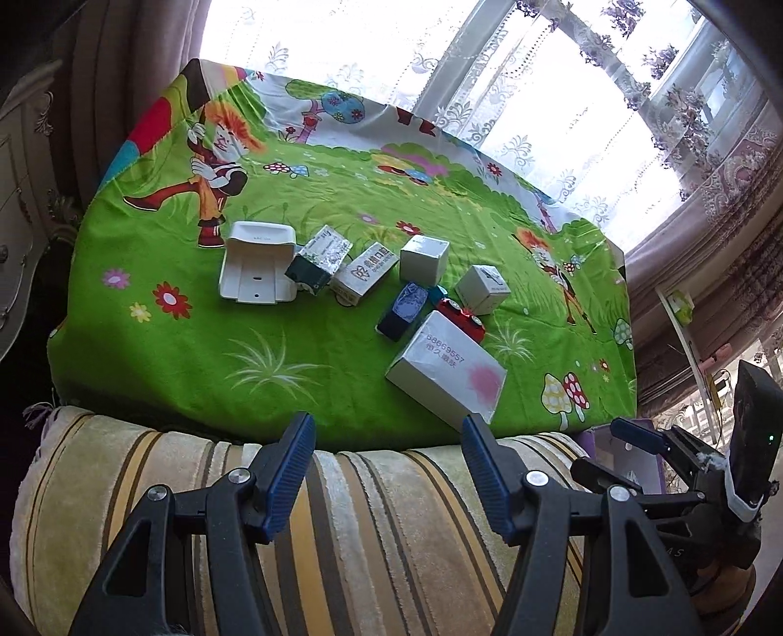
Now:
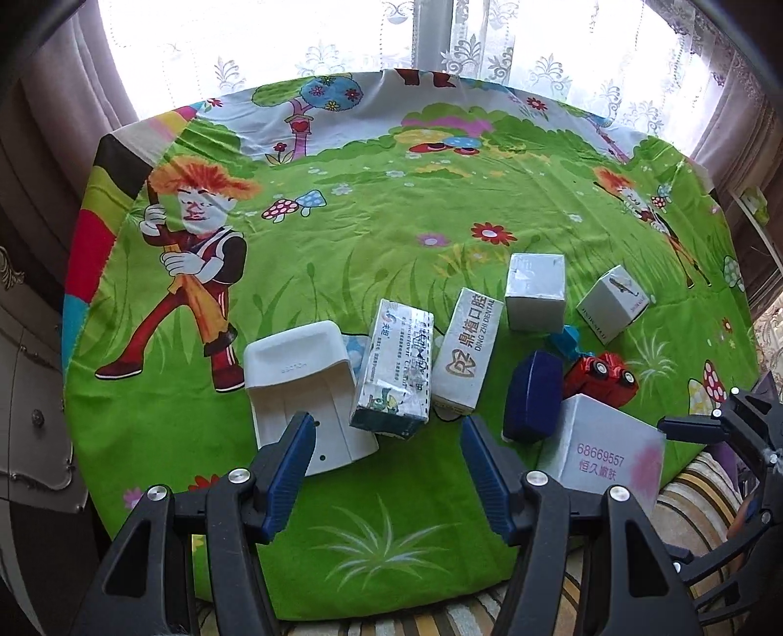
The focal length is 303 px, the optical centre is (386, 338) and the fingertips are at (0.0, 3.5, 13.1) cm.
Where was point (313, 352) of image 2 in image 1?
[276, 235]
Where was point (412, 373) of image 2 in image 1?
[331, 256]
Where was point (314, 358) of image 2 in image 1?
[275, 238]
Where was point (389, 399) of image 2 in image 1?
[315, 258]
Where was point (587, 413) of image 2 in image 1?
[439, 321]
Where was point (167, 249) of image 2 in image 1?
[196, 155]
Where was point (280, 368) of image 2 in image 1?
[253, 236]
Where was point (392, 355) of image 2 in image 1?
[323, 245]
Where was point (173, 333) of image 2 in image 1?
[184, 203]
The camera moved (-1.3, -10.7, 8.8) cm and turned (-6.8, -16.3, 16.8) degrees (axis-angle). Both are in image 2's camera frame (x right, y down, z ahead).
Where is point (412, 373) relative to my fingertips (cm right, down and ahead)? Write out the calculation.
In image 1: (331, 256)
Lens distortion: small
With the camera's turn undone = (331, 256) rotated by (6.8, 16.3, -16.8) degrees = (389, 226)
Disparity in y = 226 - 373 = -147 px
Pixels from centre = 226 - 338 = -112 px
Depth = (focal length * move down - pixels from centre * move ahead) / disparity = (303 * (-10.7) - (-112) * 8.8) / (-147) = (-3242.1 - (-985.6)) / (-147) = -2256.5 / (-147) = 15.4 cm
Right of the camera = (x - centre x) * depth / focal length = (412 - 386) * 15.4 / 303 = 1.3 cm
Down from the camera = (y - centre y) * depth / focal length = (373 - 338) * 15.4 / 303 = 1.8 cm
From the fingertips = (right, down, depth) - fingertips = (1.3, 1.8, 15.4) - (0.0, 3.5, 13.1) = (1.3, -1.7, 2.3) cm
Would closing now pinch that exact spot? no
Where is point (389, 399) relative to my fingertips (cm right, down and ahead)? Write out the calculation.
In image 1: (315, 258)
Lens distortion: small
With the camera's turn undone = (315, 258) rotated by (6.8, 16.3, -16.8) degrees = (375, 234)
Disparity in y = 234 - 399 = -165 px
Pixels from centre = 234 - 338 = -104 px
Depth = (focal length * move down - pixels from centre * move ahead) / disparity = (303 * (-10.7) - (-104) * 8.8) / (-165) = (-3242.1 - (-915.2)) / (-165) = -2326.9 / (-165) = 14.1 cm
Right of the camera = (x - centre x) * depth / focal length = (389 - 386) * 14.1 / 303 = 0.1 cm
Down from the camera = (y - centre y) * depth / focal length = (399 - 338) * 14.1 / 303 = 2.8 cm
From the fingertips = (right, down, depth) - fingertips = (0.1, 2.8, 14.1) - (0.0, 3.5, 13.1) = (0.1, -0.7, 1.0) cm
Would closing now pinch that exact spot? maybe
